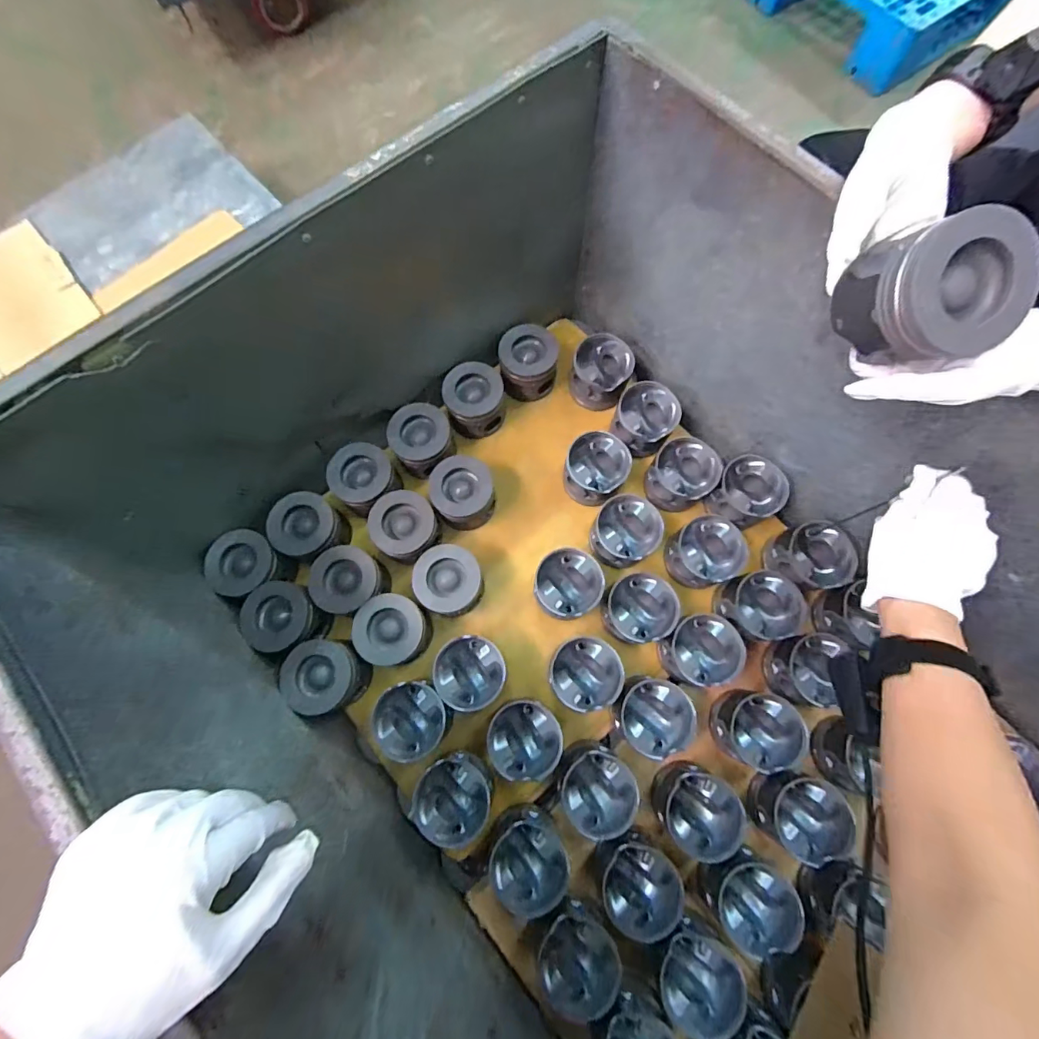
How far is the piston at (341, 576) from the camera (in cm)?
65.2
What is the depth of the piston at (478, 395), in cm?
72.4
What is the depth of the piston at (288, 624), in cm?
63.3
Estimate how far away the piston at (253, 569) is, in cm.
64.9
